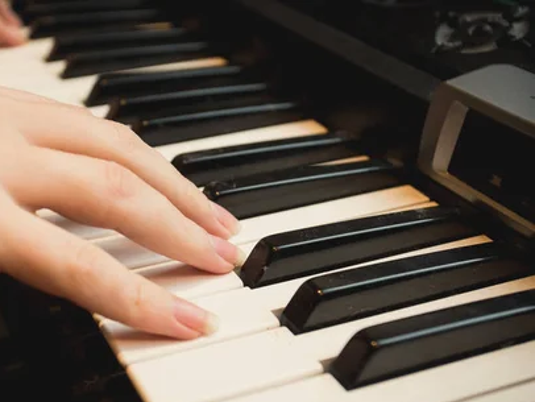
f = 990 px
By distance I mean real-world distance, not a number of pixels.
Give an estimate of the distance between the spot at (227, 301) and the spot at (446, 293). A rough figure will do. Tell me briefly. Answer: Estimated: 3 inches.
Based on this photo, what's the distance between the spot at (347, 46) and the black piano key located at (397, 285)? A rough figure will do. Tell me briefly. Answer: 5 inches
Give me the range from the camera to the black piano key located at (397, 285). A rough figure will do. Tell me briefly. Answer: Estimated at 12 inches.
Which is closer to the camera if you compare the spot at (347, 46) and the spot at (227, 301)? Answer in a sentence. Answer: The closer one is the spot at (227, 301).
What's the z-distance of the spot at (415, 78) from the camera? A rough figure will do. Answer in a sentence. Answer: It's roughly 14 inches from the lens.
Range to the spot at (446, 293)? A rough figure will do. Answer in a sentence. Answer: It's about 12 inches away.
